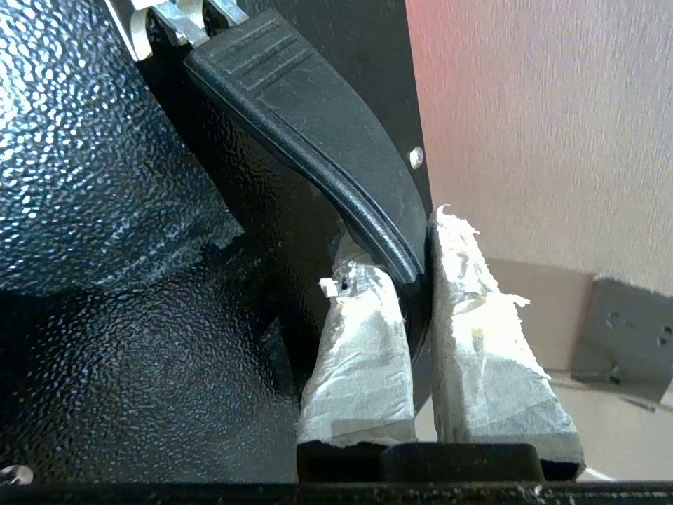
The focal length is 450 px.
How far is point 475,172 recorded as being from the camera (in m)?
0.405

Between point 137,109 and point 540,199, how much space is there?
365 millimetres

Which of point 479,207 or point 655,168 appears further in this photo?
point 479,207

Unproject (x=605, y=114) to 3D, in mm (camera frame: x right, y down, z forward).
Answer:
(197, -101, 311)

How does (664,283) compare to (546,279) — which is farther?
(546,279)

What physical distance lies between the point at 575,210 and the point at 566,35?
5.83 inches

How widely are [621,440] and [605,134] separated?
0.411m

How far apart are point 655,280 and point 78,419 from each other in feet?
1.405

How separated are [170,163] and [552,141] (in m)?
0.327

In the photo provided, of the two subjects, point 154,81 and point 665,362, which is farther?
point 665,362

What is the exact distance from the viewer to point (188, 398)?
123 millimetres

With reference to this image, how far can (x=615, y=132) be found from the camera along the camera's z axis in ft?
1.034

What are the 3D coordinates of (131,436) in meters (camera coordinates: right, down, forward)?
(-0.049, 0.044, 0.111)

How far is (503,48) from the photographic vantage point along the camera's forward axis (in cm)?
32.0

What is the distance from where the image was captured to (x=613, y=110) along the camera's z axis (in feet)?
1.006

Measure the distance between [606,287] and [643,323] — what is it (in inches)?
1.98

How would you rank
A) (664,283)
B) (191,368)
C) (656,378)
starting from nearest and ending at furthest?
(191,368) → (664,283) → (656,378)

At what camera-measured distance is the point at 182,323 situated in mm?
117

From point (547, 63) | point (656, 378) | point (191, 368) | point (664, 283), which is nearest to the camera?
point (191, 368)

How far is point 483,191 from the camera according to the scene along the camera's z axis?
1.355ft

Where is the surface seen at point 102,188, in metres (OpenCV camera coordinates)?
(-0.048, -0.013, 0.096)

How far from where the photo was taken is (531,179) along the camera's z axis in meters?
0.378

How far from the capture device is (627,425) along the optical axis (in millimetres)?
503
